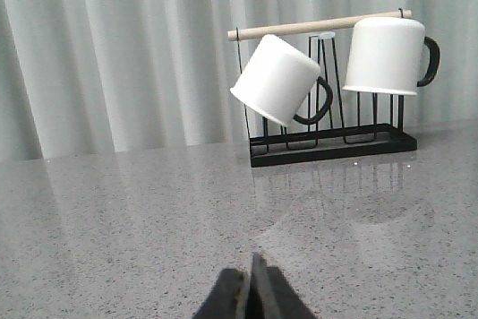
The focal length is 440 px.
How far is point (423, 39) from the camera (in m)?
0.574
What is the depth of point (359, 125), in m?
0.722
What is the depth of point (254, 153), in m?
0.673
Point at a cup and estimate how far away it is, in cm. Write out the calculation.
Position in the image: (278, 76)
Edges: (267, 117), (306, 55)
Span in pixels = √((306 − 267)² + (117 − 55)²) = 73 px
Actual span ≈ 8.7 cm
Distance = focal length × actual span ÷ span in pixels = 440 × 8.7 ÷ 73 = 52.4 cm
